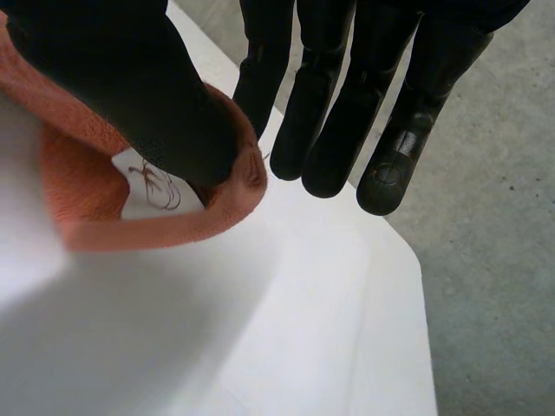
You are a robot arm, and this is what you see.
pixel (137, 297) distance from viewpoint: 20.8 centimeters
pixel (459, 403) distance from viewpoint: 80.1 centimeters
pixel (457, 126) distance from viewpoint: 61.1 centimeters
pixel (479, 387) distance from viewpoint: 76.9 centimeters
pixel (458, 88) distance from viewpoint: 59.0 centimeters
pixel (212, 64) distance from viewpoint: 63.1 centimeters
